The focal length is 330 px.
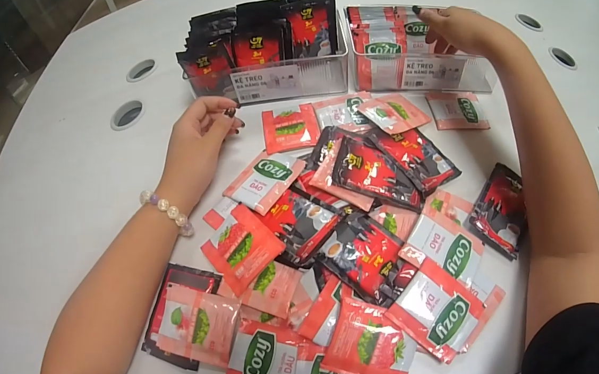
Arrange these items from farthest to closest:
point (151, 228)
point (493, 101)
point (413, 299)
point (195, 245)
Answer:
point (493, 101)
point (195, 245)
point (151, 228)
point (413, 299)

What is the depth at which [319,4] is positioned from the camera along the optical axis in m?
0.397

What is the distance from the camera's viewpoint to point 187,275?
301 mm

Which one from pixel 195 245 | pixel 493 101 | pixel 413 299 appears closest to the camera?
pixel 413 299

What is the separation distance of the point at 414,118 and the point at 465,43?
0.118 m

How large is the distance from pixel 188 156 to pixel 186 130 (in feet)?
0.096

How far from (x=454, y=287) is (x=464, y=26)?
25.2cm

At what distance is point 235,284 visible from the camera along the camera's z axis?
0.288 meters

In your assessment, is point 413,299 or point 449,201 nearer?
point 413,299

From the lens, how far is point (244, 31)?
1.219 feet

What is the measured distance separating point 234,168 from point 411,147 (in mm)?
202

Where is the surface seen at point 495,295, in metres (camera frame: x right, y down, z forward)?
(0.187, 0.097, 0.255)

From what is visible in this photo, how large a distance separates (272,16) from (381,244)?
1.003 ft

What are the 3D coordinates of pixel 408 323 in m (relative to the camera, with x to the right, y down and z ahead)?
(0.093, 0.113, 0.245)

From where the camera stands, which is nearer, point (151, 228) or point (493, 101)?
point (151, 228)

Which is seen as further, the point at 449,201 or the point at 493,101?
the point at 493,101

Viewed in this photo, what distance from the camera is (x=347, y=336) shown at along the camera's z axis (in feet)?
0.810

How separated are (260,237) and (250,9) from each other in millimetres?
300

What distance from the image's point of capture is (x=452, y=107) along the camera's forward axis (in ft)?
1.246

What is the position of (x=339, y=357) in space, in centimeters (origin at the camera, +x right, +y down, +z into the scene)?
(3.5, 13.9, 24.1)

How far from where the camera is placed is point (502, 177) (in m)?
0.316

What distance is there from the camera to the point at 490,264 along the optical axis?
0.893 ft

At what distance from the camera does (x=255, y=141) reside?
39.1 cm
